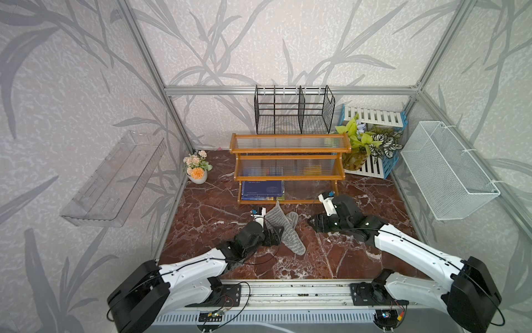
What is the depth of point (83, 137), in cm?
59.5
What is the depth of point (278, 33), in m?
0.81
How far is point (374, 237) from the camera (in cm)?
55.7
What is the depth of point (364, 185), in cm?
107.3
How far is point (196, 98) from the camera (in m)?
1.01
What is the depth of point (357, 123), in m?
0.94
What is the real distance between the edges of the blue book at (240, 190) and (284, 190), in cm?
21.6
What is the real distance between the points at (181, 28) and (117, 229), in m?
0.78
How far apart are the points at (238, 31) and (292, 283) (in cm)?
99.9
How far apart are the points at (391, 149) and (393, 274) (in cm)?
51.0
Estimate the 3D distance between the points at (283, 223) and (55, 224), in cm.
70.5
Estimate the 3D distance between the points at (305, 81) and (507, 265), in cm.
95.8
